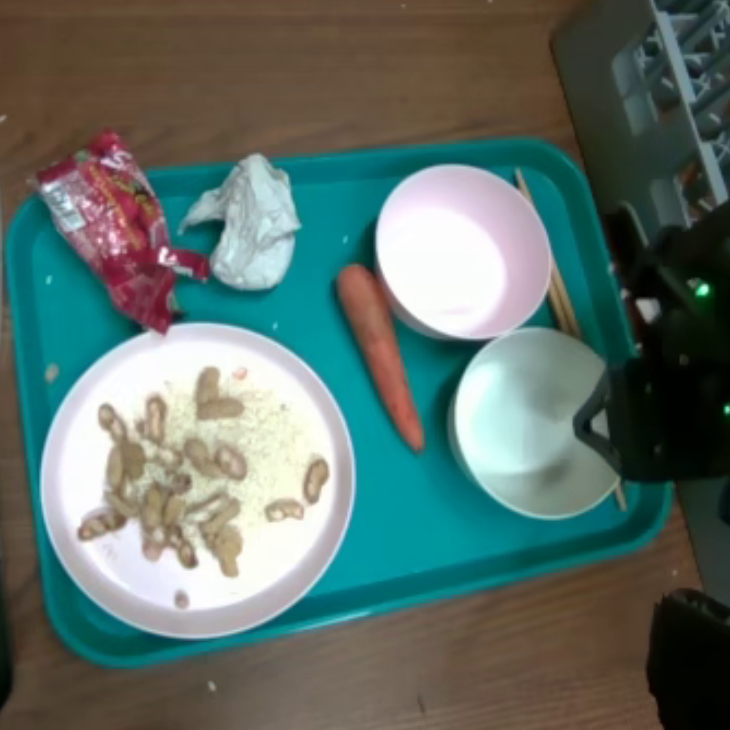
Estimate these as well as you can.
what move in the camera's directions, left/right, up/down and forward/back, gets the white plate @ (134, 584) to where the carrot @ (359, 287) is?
Right by 13.6cm, up by 18.1cm, forward by 4.0cm
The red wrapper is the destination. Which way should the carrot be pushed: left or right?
Left
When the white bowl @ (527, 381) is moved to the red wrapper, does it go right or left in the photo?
Left
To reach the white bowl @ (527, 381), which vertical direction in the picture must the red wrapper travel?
Down
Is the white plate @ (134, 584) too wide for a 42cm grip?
No
